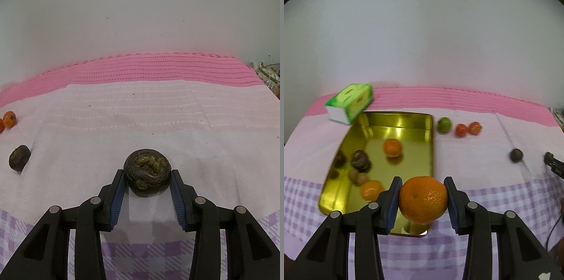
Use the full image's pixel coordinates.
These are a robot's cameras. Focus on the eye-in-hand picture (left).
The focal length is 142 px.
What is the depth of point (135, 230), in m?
0.10
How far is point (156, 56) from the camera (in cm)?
31.0
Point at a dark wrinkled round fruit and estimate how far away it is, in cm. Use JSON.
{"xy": [147, 172], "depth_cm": 10.6}
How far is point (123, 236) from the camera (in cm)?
9.2
